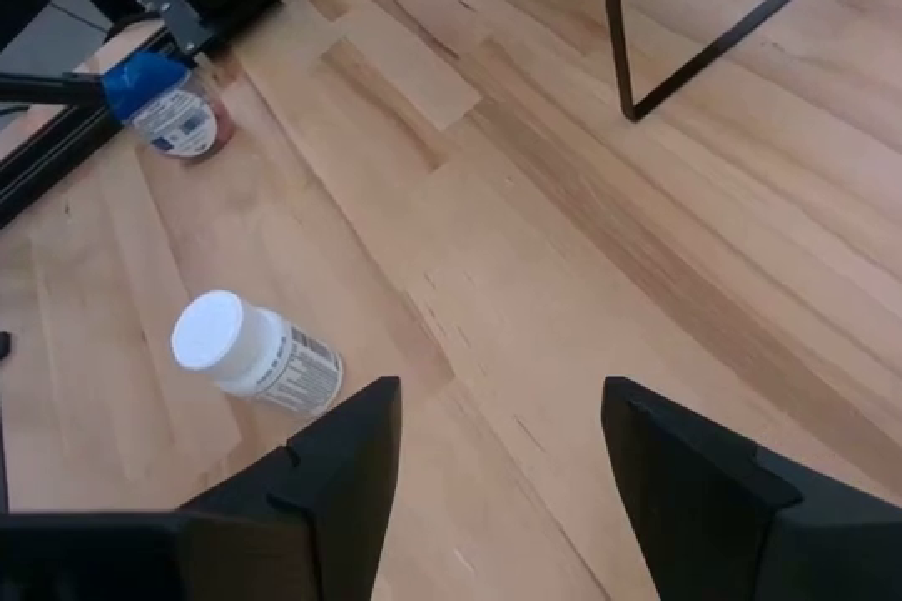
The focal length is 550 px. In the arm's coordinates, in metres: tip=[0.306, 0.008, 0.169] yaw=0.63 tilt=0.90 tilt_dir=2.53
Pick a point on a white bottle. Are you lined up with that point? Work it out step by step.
White bottle: pixel (239, 344)
Going straight down, the gripper lands at: (624, 503)
Offset right in the picture ≈ -0.164 m
Offset up in the picture ≈ 0.070 m
Picture right, in the arm's axes = (cos(yaw), sin(yaw)) = (cos(0.63), sin(0.63)) = (0.808, 0.589)
Picture up, in the arm's axes = (-sin(yaw), cos(yaw)) = (-0.589, 0.808)
Move = offset right · picture right + offset up · picture up = -0.164 · (0.808, 0.589) + 0.070 · (-0.589, 0.808) = (-0.174, -0.040) m
Target = tip + move = (0.306, 0.008) + (-0.174, -0.040) = (0.132, -0.032) m
Length of the move = √((-0.174)² + (-0.040)²) = 0.179 m
Lined up (within 0.02 m)? 0.179 ≥ 0.02, so no
